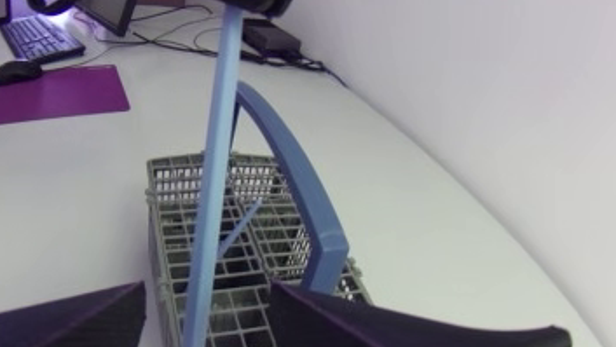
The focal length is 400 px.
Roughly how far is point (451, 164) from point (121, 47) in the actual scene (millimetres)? Roughly 863 millimetres
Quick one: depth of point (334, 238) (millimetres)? Roughly 199 millimetres
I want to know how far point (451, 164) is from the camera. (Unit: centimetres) Roughly 78.9 centimetres
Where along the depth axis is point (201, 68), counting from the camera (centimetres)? Roughly 91.0 centimetres
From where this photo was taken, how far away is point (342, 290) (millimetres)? Roughly 294 millimetres
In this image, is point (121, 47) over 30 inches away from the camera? Yes
